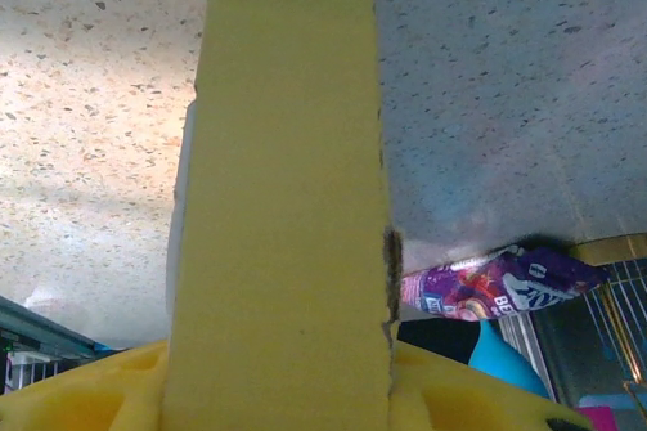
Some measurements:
What's the real length of the purple snack packet located at column 492, row 287, longest dimension? Reply in plain English.
From one end to the other, the purple snack packet located at column 492, row 287 is roughly 15.2cm.
